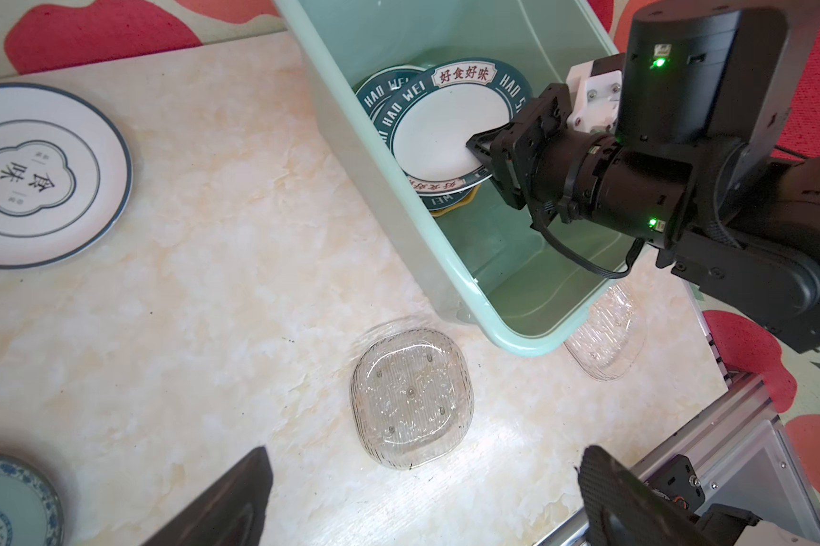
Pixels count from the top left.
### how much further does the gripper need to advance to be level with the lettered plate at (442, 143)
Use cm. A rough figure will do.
About 32 cm.

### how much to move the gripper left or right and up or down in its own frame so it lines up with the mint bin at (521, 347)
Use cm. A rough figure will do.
The gripper should go 7 cm right and 6 cm down.

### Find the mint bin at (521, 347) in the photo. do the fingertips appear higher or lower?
The fingertips are lower in the photo.

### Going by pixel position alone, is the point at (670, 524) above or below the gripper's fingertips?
The point at (670, 524) appears below the gripper's fingertips in the camera image.

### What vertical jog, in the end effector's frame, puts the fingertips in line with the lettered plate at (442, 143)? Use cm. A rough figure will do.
Roughly 5 cm up.

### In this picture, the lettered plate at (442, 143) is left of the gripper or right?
Right.

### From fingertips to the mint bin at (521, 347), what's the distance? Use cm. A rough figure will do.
Something like 16 cm.

